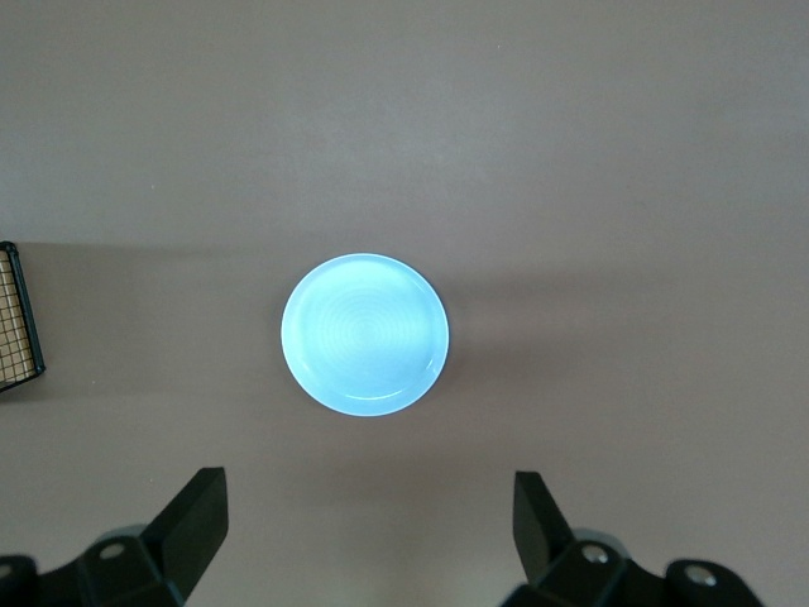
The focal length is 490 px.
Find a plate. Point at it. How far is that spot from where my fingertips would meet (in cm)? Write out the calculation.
Where the fingertips would meet: at (375, 483), depth ≈ 16.4 cm
Plate: at (363, 323), depth ≈ 54.9 cm
Ahead = object depth - fingertip depth = 54.9 - 16.4 = 38.5 cm
Right of the fingertips ≈ -3.9 cm
Down from the fingertips ≈ -4.0 cm
Distance = sqrt(ahead^2 + right^2 + down^2) = sqrt(38.5^2 + (-3.9)^2 + (-4.0)^2) = 38.9 cm
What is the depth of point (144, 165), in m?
0.529
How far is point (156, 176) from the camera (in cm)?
53.1
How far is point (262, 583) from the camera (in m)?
0.618
